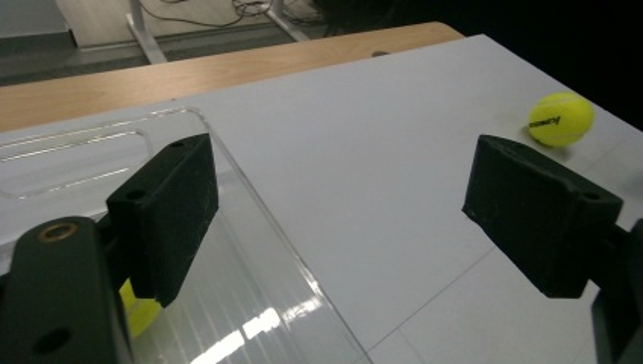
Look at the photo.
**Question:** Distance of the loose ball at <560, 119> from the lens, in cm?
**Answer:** 38.7 cm

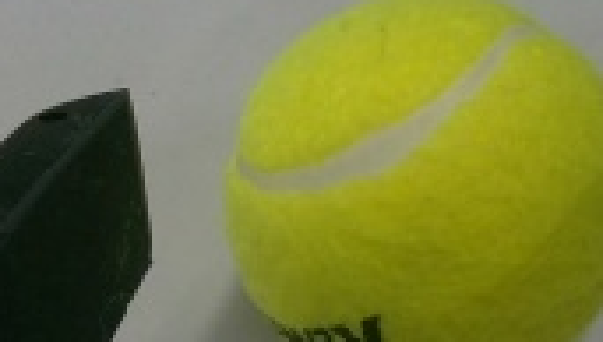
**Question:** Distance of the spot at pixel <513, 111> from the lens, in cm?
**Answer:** 9.9 cm

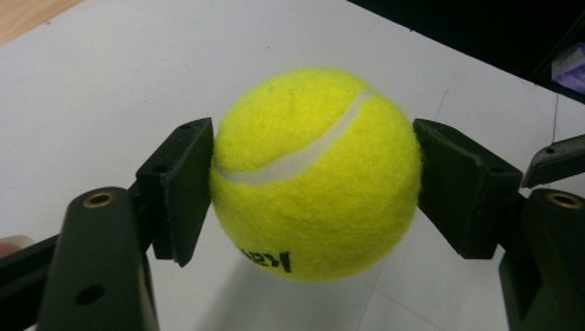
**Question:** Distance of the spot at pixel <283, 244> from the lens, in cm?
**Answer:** 6.8 cm

